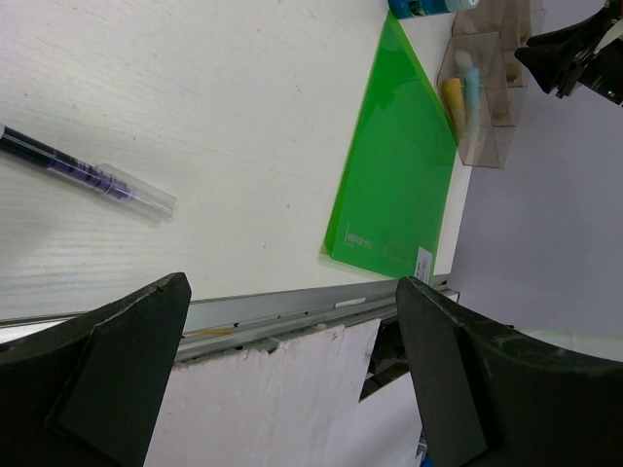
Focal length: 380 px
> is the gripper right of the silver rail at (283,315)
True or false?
True
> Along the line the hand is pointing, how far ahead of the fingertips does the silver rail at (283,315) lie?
7.7 centimetres
